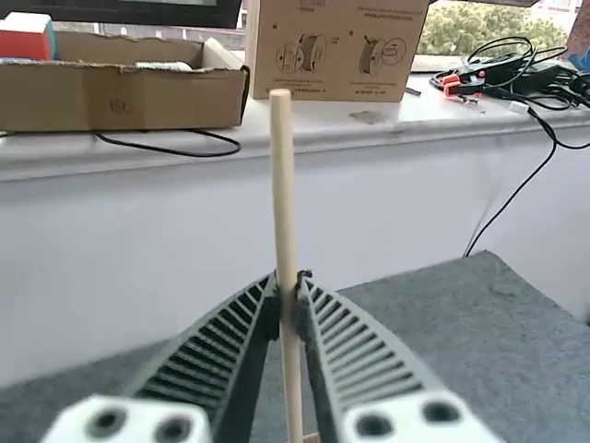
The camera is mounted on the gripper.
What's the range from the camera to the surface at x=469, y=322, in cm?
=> Its depth is about 57.2 cm.
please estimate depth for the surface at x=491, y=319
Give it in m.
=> Roughly 0.582 m.
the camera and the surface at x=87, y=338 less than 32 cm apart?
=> No
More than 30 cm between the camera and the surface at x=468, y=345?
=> Yes
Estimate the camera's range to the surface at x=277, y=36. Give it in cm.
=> 40.2 cm or so.
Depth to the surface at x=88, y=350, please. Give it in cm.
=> It's about 45.4 cm away.
